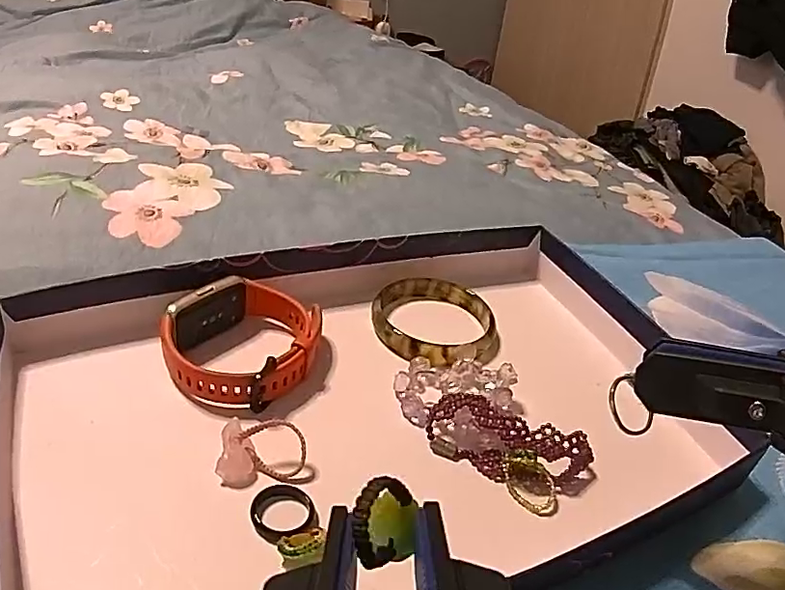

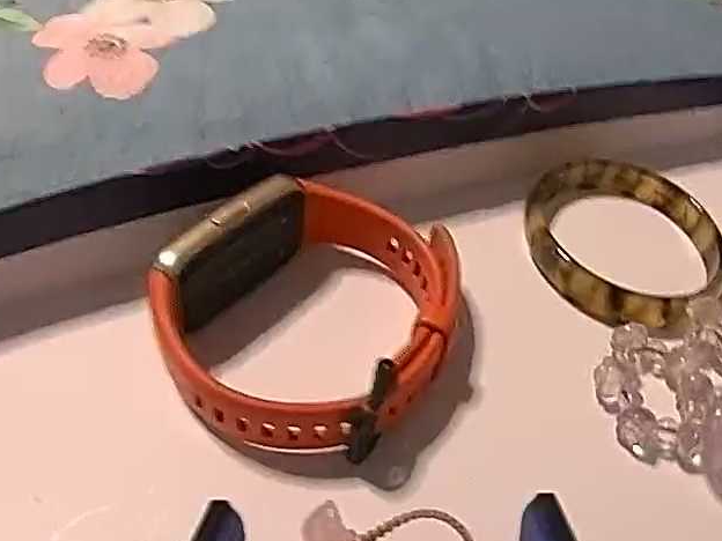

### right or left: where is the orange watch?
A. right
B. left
B. left

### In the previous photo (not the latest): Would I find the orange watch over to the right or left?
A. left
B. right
A. left

